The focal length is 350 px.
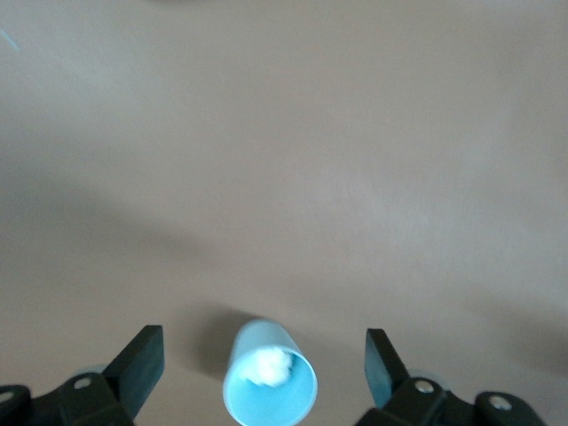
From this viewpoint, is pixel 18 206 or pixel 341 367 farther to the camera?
pixel 341 367

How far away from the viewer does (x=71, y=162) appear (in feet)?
1.042

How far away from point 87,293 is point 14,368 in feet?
0.324

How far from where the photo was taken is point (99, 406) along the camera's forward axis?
8.9cm

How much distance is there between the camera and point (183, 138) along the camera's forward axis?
33.0cm

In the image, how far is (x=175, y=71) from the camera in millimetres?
323

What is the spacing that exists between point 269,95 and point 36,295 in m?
0.295

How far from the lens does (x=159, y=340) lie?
146 mm

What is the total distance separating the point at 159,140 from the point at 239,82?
95mm

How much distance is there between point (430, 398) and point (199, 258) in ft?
0.909

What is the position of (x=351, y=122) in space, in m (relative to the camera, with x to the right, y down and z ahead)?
(0.067, -0.097, 0.352)

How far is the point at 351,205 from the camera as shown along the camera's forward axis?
360mm

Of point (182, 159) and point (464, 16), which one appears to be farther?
point (464, 16)

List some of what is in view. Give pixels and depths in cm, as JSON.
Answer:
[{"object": "blue cup", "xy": [268, 382], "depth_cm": 32.9}]

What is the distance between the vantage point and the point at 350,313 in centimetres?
37.2

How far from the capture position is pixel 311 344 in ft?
1.210

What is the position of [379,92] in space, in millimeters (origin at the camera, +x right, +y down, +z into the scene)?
(95, -128, 353)

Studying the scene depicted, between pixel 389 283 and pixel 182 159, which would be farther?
pixel 389 283
